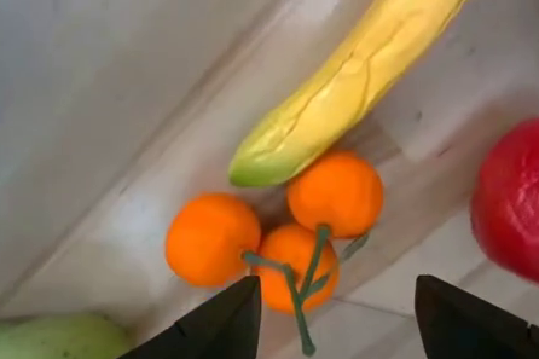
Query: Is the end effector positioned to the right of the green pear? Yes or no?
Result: yes
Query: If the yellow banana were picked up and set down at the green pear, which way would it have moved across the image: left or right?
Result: left
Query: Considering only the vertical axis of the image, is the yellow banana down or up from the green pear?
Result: up
